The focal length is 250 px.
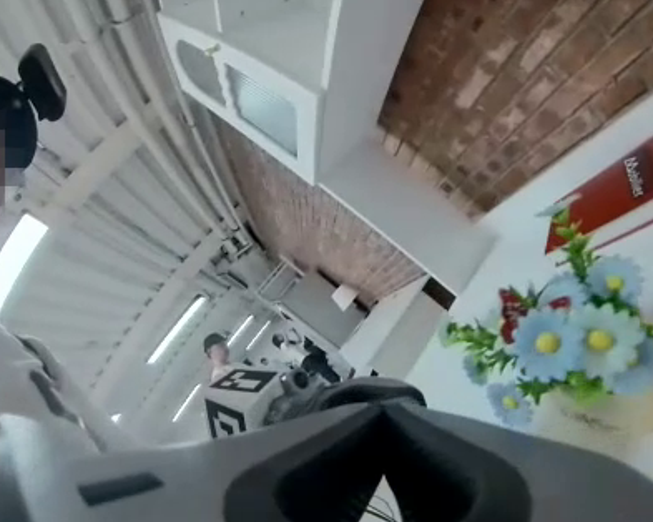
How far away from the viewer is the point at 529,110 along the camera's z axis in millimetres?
403

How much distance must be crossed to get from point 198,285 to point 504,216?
4.09 meters

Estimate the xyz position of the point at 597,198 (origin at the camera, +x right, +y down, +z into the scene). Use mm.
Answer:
(422, -113, 254)

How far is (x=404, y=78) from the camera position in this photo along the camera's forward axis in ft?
1.92

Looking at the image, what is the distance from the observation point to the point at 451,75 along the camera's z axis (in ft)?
1.60

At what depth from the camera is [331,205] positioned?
4.761ft

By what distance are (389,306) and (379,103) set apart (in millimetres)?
1235

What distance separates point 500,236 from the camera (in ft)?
2.06

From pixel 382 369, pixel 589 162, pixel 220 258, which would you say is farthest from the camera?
pixel 220 258

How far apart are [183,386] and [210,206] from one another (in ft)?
13.20

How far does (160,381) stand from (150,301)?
8.239 feet

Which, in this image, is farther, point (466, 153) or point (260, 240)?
point (260, 240)

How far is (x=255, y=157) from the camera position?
1.69 meters

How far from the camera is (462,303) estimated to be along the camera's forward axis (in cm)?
57.7

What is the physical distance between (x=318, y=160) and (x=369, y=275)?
1.38 m

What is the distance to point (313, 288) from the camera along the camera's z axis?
272.5cm

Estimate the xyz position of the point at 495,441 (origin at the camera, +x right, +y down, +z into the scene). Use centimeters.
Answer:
(4.8, 5.4, 5.2)

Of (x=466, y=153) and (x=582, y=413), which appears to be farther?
(x=466, y=153)

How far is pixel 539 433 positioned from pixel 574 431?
42mm

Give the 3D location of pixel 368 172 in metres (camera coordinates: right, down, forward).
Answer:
(0.115, -0.262, 0.713)

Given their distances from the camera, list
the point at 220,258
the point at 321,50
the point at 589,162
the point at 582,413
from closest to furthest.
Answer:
1. the point at 582,413
2. the point at 589,162
3. the point at 321,50
4. the point at 220,258

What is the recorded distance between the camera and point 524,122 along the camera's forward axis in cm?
43.1

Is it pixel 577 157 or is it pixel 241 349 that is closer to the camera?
pixel 577 157
